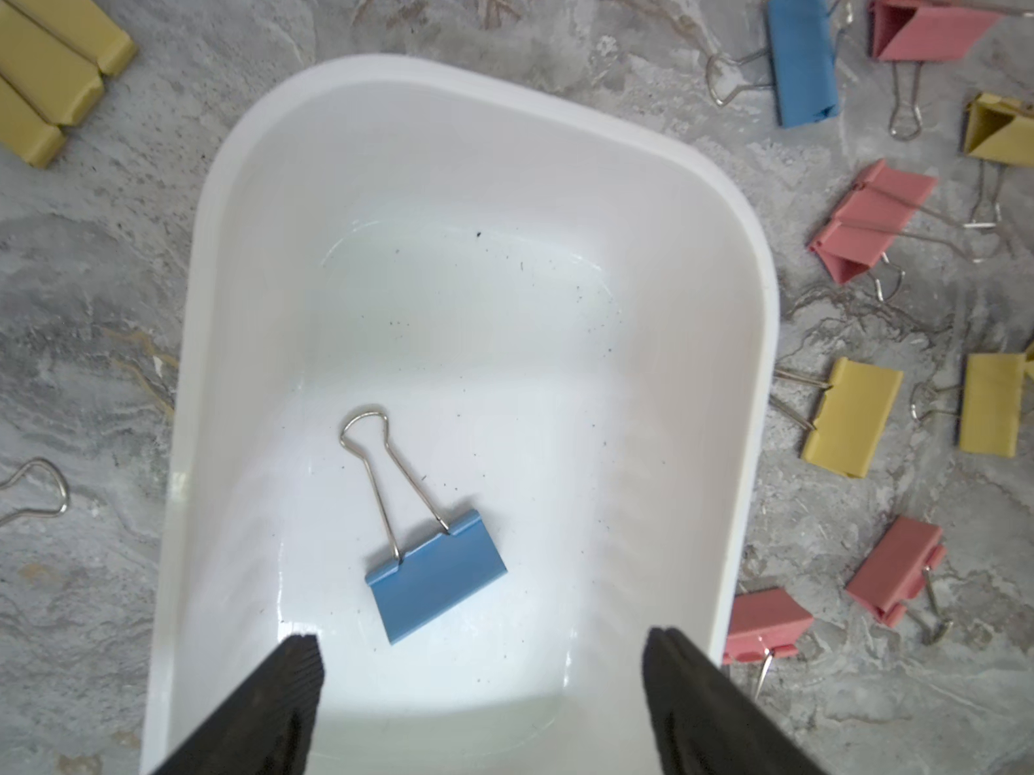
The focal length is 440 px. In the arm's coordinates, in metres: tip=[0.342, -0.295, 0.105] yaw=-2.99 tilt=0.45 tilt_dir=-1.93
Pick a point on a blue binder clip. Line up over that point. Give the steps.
Blue binder clip: pixel (800, 44)
Going straight down, the gripper lands at: (433, 513)
Error right in the picture ≈ 0.156 m
Error up in the picture ≈ 0.182 m
Picture right, in the arm's axes = (cos(yaw), sin(yaw)) = (cos(-2.99), sin(-2.99)) = (-0.989, -0.151)
Picture up, in the arm's axes = (-sin(yaw), cos(yaw)) = (0.151, -0.989)
Move = error right × picture right + error up × picture up = 0.156 × (-0.989, -0.151) + 0.182 × (0.151, -0.989) = (-0.127, -0.204) m
Target = tip + move = (0.342, -0.295) + (-0.127, -0.204) = (0.215, -0.499) m
Length of the move = √((-0.127)² + (-0.204)²) = 0.240 m
Lined up to begin with (within 0.02 m)? 0.240 ≥ 0.02, so no
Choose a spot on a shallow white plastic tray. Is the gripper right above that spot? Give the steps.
Shallow white plastic tray: pixel (469, 256)
Going straight down, the gripper lands at: (433, 513)
Error right in the picture ≈ 0.015 m
Error up in the picture ≈ 0.096 m
Picture right, in the arm's axes = (cos(yaw), sin(yaw)) = (cos(-2.99), sin(-2.99)) = (-0.989, -0.151)
Picture up, in the arm's axes = (-sin(yaw), cos(yaw)) = (0.151, -0.989)
Move = error right × picture right + error up × picture up = 0.015 × (-0.989, -0.151) + 0.096 × (0.151, -0.989) = (0.000, -0.097) m
Target = tip + move = (0.342, -0.295) + (0.000, -0.097) = (0.342, -0.392) m
Length of the move = √(0.000² + (-0.097)²) = 0.097 m
Lined up (within 0.02 m)? 0.097 ≥ 0.02, so no
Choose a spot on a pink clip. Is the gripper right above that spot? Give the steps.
Pink clip: pixel (887, 580)
Going straight down, the gripper lands at: (433, 513)
Error right in the picture ≈ 0.233 m
Error up in the picture ≈ -0.050 m
Picture right, in the arm's axes = (cos(yaw), sin(yaw)) = (cos(-2.99), sin(-2.99)) = (-0.989, -0.151)
Picture up, in the arm's axes = (-sin(yaw), cos(yaw)) = (0.151, -0.989)
Move = error right × picture right + error up × picture up = 0.233 × (-0.989, -0.151) + (-0.050) × (0.151, -0.989) = (-0.238, 0.014) m
Target = tip + move = (0.342, -0.295) + (-0.238, 0.014) = (0.104, -0.281) m
Length of the move = √((-0.238)² + 0.014²) = 0.238 m
Lined up (within 0.02 m)? 0.238 ≥ 0.02, so no
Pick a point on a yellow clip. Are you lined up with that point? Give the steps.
Yellow clip: pixel (861, 393)
Going straight down, the gripper lands at: (433, 513)
Error right in the picture ≈ 0.203 m
Error up in the picture ≈ 0.043 m
Picture right, in the arm's axes = (cos(yaw), sin(yaw)) = (cos(-2.99), sin(-2.99)) = (-0.989, -0.151)
Picture up, in the arm's axes = (-sin(yaw), cos(yaw)) = (0.151, -0.989)
Move = error right × picture right + error up × picture up = 0.203 × (-0.989, -0.151) + 0.043 × (0.151, -0.989) = (-0.194, -0.073) m
Target = tip + move = (0.342, -0.295) + (-0.194, -0.073) = (0.148, -0.368) m
Length of the move = √((-0.194)² + (-0.073)²) = 0.207 m
Lined up (within 0.02 m)? 0.207 ≥ 0.02, so no
